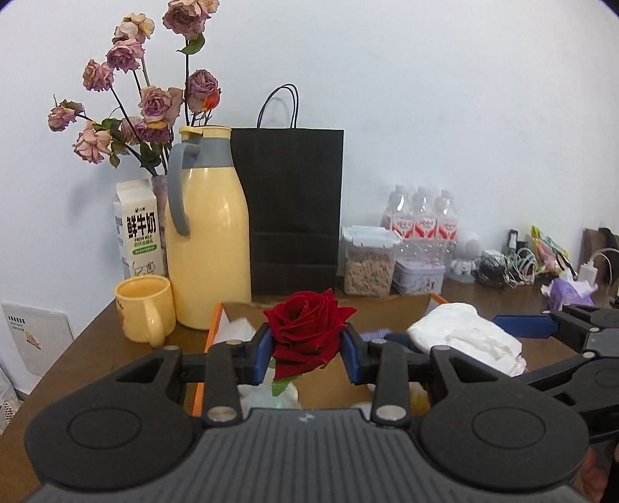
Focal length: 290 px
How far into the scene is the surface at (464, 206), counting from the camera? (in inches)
27.1
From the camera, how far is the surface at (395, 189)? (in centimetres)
66.1
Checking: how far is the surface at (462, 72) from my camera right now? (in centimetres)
57.3
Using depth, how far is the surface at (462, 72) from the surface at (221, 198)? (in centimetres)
70.0
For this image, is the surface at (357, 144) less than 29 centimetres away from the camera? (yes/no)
No
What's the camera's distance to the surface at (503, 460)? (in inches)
1.4
